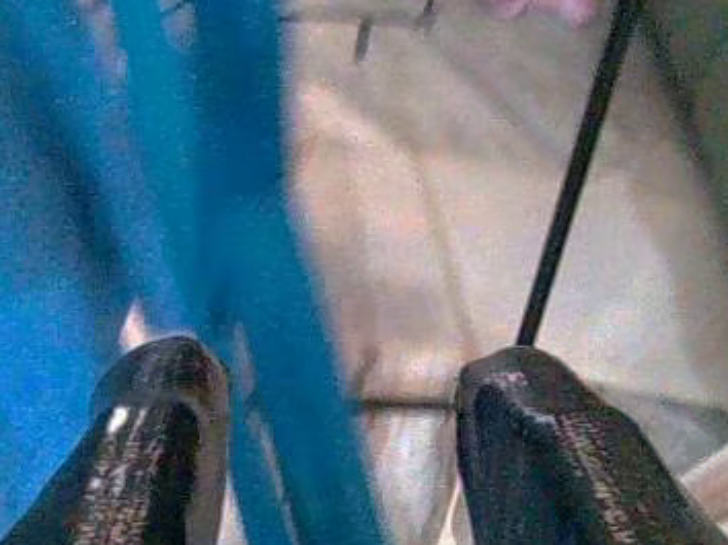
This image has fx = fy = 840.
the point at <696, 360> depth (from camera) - 37.2 in
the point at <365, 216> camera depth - 38.9 in
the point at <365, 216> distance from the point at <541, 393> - 35.7 in
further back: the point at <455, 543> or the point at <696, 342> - the point at <696, 342>
